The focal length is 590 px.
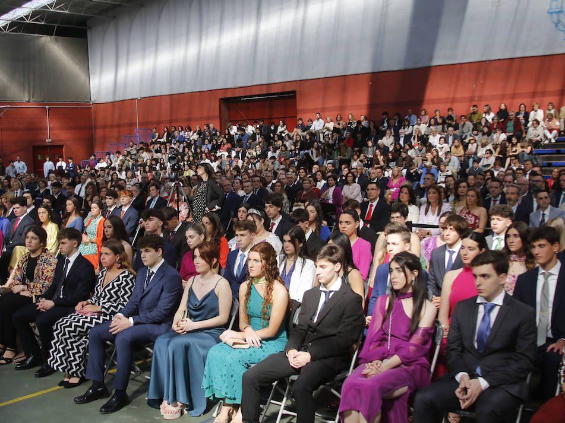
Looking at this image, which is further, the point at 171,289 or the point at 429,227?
the point at 429,227

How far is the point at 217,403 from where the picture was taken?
490 cm

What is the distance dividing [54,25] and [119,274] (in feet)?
87.2

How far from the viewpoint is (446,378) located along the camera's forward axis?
3.60 metres

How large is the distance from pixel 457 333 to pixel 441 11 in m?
15.1

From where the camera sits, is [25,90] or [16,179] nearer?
[16,179]

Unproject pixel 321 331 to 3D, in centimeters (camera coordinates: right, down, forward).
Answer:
(27, 85, 415)

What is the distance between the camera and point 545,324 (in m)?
3.98

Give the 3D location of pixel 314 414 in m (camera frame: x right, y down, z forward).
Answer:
(0.21, 1.35, 3.91)

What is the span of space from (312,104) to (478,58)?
6.19 meters

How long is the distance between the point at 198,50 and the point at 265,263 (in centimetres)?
2114

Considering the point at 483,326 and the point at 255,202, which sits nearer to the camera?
the point at 483,326

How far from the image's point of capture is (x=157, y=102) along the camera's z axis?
2635cm

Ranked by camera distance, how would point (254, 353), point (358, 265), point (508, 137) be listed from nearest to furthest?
point (254, 353) → point (358, 265) → point (508, 137)

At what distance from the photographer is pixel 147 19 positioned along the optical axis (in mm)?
26088

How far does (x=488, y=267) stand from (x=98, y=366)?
131 inches

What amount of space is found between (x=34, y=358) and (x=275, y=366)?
3.09 metres

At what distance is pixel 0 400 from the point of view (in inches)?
204

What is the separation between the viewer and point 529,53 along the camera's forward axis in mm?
15367

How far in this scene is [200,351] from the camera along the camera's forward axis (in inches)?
185

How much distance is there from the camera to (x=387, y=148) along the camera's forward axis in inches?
624

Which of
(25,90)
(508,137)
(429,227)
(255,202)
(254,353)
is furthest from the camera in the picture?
(25,90)

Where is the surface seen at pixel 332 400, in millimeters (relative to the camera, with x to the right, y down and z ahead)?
(407, 1521, 4723)
